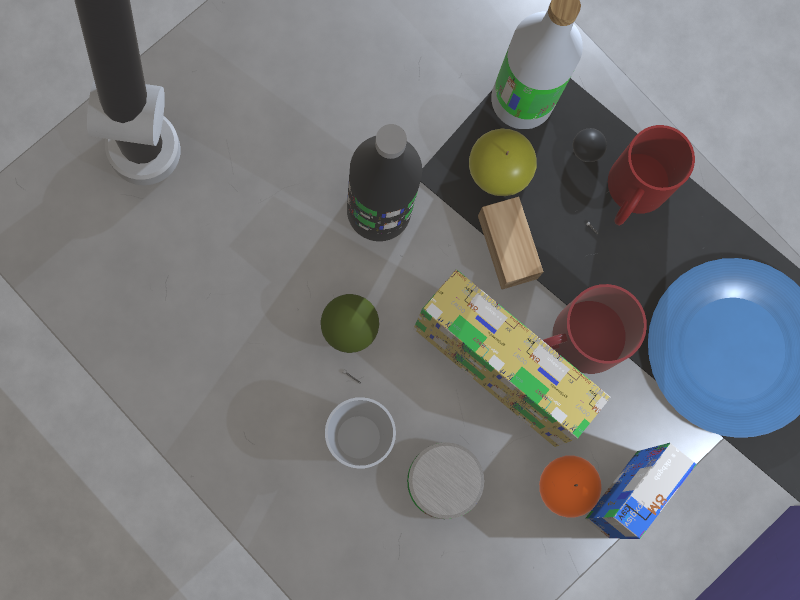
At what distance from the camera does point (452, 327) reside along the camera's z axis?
1486 mm

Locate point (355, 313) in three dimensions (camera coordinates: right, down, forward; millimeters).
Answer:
(-49, 15, 1566)

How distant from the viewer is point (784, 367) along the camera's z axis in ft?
5.385

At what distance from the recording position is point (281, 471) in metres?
1.598

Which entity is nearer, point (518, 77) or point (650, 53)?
point (518, 77)

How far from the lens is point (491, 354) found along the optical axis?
1483 mm

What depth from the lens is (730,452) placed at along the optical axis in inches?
99.21

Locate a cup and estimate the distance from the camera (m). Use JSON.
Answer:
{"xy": [360, 432], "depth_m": 1.606}

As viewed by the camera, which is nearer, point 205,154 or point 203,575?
point 205,154

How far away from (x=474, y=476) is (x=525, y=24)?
0.498m

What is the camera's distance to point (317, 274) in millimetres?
1637

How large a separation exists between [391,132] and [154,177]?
1.233 feet

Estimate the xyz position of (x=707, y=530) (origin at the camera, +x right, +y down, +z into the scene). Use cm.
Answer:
(54.5, 40.8, 249.5)

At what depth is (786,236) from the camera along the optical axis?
8.501 ft

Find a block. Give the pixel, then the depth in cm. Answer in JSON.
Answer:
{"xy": [510, 243], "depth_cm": 160.5}

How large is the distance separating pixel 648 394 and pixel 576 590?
0.921 metres

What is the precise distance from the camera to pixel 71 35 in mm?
2581

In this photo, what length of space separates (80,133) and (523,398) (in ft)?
1.989

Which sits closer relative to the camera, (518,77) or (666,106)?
(518,77)
